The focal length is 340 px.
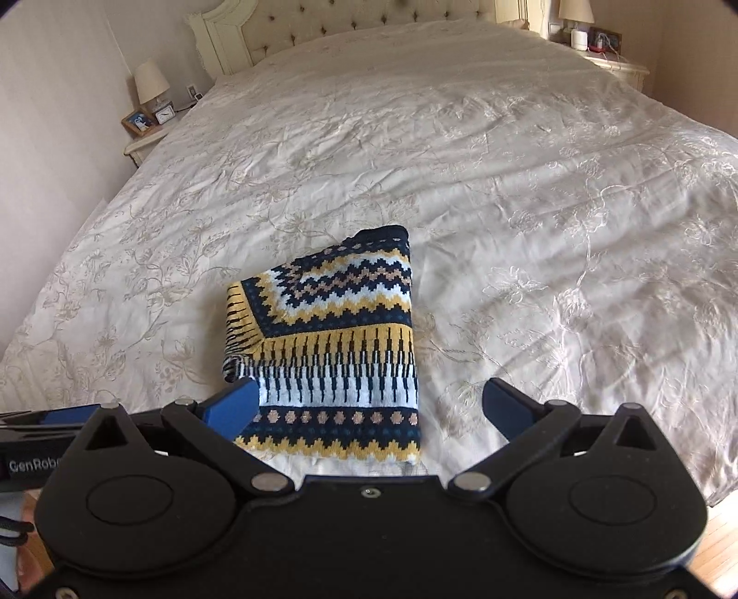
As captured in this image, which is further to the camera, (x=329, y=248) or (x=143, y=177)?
(x=143, y=177)

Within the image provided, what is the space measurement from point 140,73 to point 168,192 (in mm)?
1464

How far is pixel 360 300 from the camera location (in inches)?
15.06

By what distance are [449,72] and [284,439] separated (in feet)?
3.77

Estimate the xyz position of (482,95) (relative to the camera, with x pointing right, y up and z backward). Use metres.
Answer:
(0.303, 0.581, -0.792)

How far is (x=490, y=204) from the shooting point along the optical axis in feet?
1.62

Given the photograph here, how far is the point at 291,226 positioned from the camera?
0.56 m

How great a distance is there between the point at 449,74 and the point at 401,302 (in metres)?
0.95

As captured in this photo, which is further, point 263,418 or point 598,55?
point 598,55

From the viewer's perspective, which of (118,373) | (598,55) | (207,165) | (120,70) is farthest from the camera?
(120,70)

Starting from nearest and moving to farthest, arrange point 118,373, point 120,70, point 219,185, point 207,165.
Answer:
point 118,373 → point 219,185 → point 207,165 → point 120,70

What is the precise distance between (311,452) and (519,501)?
297mm

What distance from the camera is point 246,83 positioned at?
1281 millimetres

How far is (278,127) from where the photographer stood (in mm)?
865

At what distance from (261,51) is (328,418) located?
76.63 inches

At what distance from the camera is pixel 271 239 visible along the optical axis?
0.55 meters

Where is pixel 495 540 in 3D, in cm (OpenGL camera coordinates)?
(1.9, -3.8, -4.3)

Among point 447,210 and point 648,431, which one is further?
point 447,210

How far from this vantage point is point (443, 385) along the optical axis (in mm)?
351

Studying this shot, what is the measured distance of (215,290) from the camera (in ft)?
1.65

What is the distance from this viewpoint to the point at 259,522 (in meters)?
0.05

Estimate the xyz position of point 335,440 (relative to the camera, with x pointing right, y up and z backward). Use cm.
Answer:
(-3.6, -13.2, -31.6)

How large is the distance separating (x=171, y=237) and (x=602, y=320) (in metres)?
0.76
